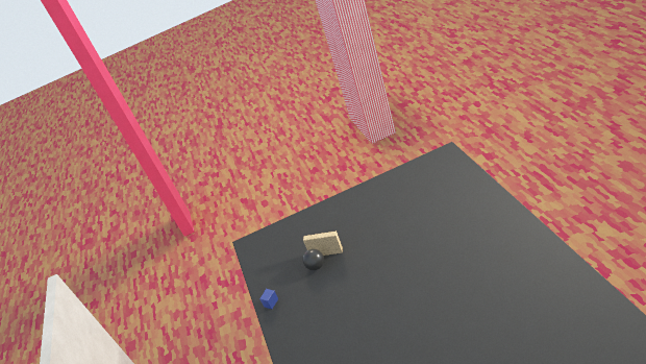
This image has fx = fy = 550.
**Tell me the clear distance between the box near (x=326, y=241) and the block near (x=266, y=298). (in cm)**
11 centimeters

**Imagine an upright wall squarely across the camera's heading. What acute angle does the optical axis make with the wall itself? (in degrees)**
52 degrees

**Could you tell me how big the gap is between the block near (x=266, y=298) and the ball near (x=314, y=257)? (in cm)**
8 centimeters

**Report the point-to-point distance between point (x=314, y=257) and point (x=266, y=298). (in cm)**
12 centimeters

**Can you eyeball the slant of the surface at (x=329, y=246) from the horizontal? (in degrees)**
90 degrees

